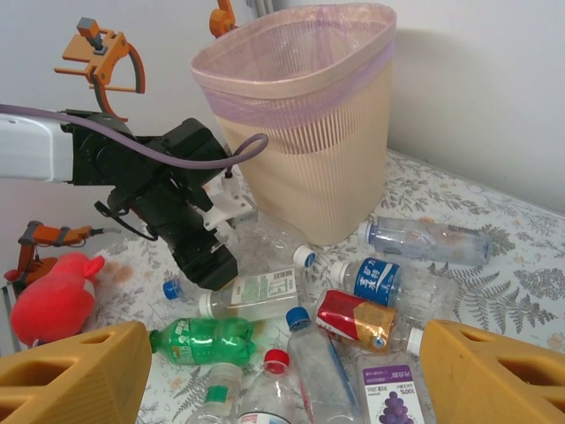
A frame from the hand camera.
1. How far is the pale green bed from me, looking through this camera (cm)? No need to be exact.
not in frame
2. Find a purple grape carton. Give the pixel, then the depth in cm.
<389, 393>, 37 cm
3. how far the surface at <142, 103> from the red plush toy at <52, 299>
(Unit: cm) No need to be exact.
41
4. Along the viewing direction, how far away is the bin at <310, 132> (cm)? No need to be exact.
42
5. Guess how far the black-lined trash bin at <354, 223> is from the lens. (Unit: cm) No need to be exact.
not in the image
6. depth of the surface at <177, 303>
(Unit: cm) No need to be exact.
57
